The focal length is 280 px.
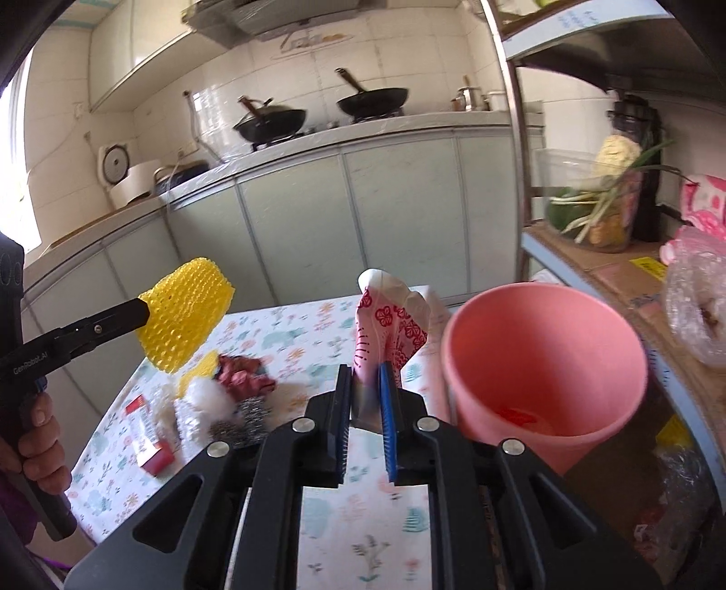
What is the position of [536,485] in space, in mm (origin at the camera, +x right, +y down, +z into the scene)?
(46, 49, 51)

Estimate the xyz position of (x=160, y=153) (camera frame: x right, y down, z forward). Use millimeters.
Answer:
(-1297, -932, 1243)

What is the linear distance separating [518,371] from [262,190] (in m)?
0.94

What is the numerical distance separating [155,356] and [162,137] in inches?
73.96

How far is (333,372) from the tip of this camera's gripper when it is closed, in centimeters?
19.9

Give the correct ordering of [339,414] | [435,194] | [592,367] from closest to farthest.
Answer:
[339,414]
[592,367]
[435,194]

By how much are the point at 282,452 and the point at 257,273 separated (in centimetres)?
108.8

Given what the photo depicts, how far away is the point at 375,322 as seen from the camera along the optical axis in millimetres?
135

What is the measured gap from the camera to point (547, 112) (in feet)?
2.24

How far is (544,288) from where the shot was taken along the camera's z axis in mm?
298

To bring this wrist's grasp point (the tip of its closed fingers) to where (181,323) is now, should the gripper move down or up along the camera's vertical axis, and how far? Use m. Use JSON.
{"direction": "up", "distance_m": 0.021}

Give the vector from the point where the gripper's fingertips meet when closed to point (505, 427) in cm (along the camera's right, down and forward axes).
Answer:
(10.1, 5.6, 3.9)

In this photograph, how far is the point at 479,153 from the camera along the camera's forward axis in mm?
825

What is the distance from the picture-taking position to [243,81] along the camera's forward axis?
3.562ft

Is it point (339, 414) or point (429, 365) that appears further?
point (429, 365)

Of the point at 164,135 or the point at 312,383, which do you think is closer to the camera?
the point at 312,383

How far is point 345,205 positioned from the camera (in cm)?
93.8

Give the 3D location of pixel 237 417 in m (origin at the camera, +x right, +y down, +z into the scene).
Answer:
(-0.125, 0.117, 0.240)

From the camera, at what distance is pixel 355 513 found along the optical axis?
169 millimetres

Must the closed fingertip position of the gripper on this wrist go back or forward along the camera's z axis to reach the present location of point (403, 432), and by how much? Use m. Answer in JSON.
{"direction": "back", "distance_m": 0.052}

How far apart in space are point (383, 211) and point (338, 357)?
0.72 metres

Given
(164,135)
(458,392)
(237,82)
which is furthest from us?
(164,135)

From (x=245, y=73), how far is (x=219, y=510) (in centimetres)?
175.9

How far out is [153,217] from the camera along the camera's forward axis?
2.788 feet

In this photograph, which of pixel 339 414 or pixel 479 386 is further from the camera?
pixel 479 386

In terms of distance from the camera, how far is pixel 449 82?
1110 mm
